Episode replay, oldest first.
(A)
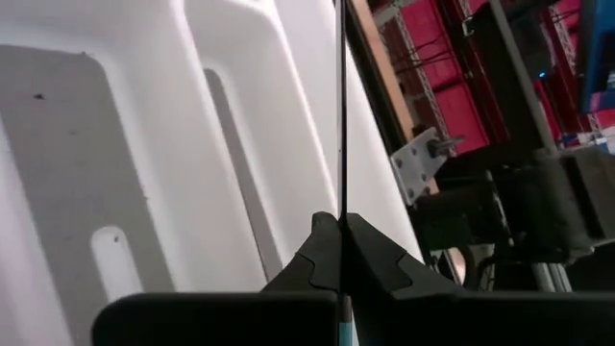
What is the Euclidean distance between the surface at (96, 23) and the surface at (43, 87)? 1.1 in.
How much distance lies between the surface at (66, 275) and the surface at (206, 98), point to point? 2.8 in.
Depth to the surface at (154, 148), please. 4.9 in.
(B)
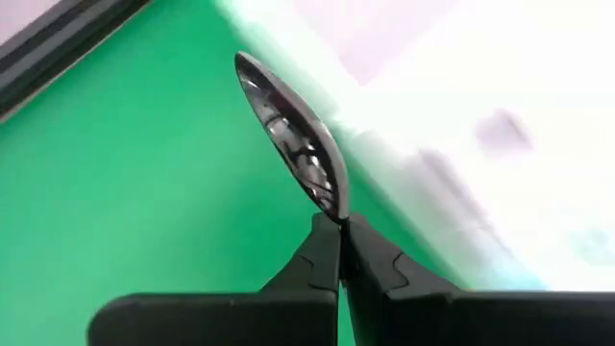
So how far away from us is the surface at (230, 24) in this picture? 8.4 in.
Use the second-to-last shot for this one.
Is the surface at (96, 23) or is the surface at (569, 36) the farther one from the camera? The surface at (569, 36).
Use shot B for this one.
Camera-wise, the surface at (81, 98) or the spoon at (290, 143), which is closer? The spoon at (290, 143).
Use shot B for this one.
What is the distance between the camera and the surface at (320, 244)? 3.1 in.
